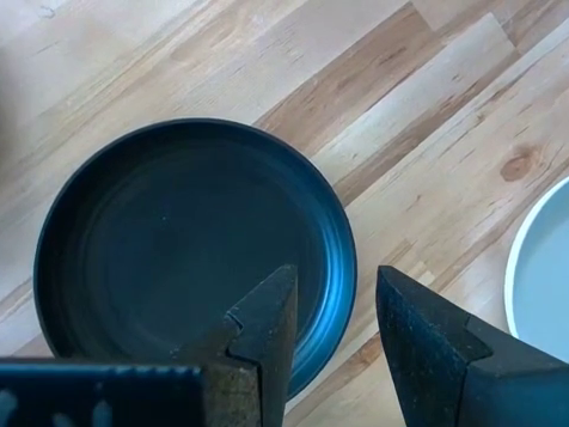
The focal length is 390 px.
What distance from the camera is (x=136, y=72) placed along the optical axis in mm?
266

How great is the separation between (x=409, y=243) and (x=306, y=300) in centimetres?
9.0

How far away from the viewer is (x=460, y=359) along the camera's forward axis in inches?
2.33

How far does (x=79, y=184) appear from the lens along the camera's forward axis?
24.0 centimetres

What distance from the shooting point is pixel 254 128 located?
250mm

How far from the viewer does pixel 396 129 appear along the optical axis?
287mm

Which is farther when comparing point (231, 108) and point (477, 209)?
point (477, 209)

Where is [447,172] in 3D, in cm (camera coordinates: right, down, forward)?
(12.6, -3.1, 29.2)

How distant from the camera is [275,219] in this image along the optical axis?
0.888 feet

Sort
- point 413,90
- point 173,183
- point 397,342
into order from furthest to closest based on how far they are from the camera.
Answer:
point 413,90 > point 173,183 > point 397,342

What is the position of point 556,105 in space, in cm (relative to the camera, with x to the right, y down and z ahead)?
(22.2, -8.8, 30.2)

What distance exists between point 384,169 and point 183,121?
0.146 meters

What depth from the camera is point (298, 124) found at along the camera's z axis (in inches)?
10.98

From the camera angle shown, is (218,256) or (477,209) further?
(477,209)

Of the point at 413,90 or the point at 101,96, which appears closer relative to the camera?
the point at 101,96

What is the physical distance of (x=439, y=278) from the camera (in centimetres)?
29.3

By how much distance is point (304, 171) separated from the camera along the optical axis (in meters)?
0.259

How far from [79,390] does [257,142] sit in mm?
229

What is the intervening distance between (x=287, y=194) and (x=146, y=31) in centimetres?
14.5

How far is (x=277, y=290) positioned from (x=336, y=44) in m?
0.242

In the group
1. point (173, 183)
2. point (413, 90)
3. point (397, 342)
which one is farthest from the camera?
point (413, 90)

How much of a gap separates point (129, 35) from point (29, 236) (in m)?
0.148

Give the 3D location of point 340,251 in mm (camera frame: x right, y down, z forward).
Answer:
(39, 26, 266)
